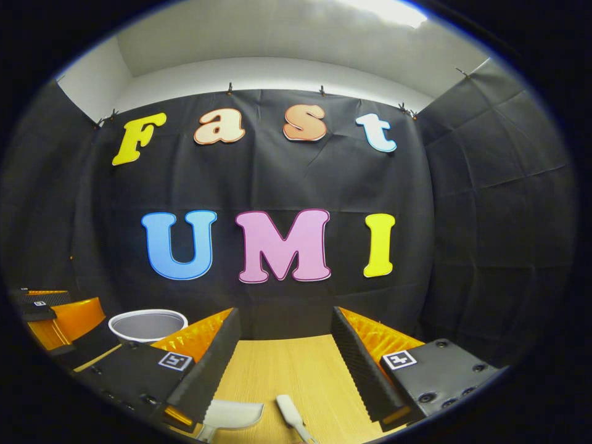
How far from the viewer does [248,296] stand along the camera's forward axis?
41.4 centimetres

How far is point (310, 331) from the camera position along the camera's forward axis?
0.429 m

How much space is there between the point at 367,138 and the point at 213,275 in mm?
584

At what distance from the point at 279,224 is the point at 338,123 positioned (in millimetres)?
370

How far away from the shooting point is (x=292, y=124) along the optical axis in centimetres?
46.4

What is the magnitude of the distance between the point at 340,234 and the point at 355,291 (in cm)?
17.1

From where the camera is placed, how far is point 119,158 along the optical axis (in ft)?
1.220

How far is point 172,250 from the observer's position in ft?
1.279

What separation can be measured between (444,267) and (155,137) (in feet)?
3.215

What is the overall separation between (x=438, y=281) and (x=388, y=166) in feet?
1.446

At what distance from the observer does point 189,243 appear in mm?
398

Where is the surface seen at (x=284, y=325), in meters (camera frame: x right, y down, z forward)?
(-0.023, 0.288, 0.421)

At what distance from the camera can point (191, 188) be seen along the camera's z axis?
405 mm

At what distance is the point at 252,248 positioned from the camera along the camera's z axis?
0.422m

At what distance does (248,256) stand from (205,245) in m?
0.102

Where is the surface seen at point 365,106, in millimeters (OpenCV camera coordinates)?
(236, -427, 514)

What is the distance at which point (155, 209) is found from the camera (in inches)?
15.36

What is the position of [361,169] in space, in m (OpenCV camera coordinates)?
(0.174, -0.156, 0.485)
